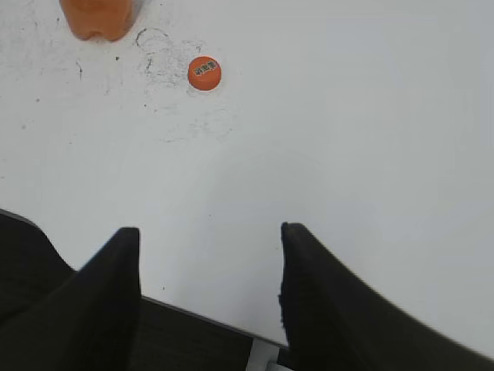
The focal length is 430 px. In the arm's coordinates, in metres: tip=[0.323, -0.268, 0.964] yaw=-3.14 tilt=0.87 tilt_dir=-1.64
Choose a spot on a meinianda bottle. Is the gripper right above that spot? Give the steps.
Meinianda bottle: at (95, 7)
Spot straight below the gripper: (171, 359)
Gap right in the picture ≈ -0.080 m
Gap up in the picture ≈ 0.239 m
Picture right, in the arm's axes = (cos(yaw), sin(yaw)) = (cos(-3.14), sin(-3.14)) = (-1.000, -0.002)
Picture up, in the arm's axes = (-sin(yaw), cos(yaw)) = (0.002, -1.000)
Move = gap right * picture right + gap up * picture up = -0.080 * (-1.000, -0.002) + 0.239 * (0.002, -1.000) = (0.080, -0.239) m
Target = tip + move = (0.323, -0.268) + (0.080, -0.239) = (0.403, -0.507) m
Length of the move = sqrt(0.080^2 + (-0.239)^2) = 0.252 m
Lined up (within 0.02 m)? 0.252 >= 0.02, so no
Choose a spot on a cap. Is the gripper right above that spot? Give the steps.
Cap: at (205, 72)
Spot straight below the gripper: (171, 359)
Gap right in the picture ≈ 0.012 m
Gap up in the picture ≈ 0.203 m
Picture right, in the arm's axes = (cos(yaw), sin(yaw)) = (cos(-3.14), sin(-3.14)) = (-1.000, -0.002)
Picture up, in the arm's axes = (-sin(yaw), cos(yaw)) = (0.002, -1.000)
Move = gap right * picture right + gap up * picture up = 0.012 * (-1.000, -0.002) + 0.203 * (0.002, -1.000) = (-0.012, -0.203) m
Target = tip + move = (0.323, -0.268) + (-0.012, -0.203) = (0.311, -0.471) m
Length of the move = sqrt((-0.012)^2 + (-0.203)^2) = 0.203 m
Lined up (within 0.02 m)? 0.203 >= 0.02, so no
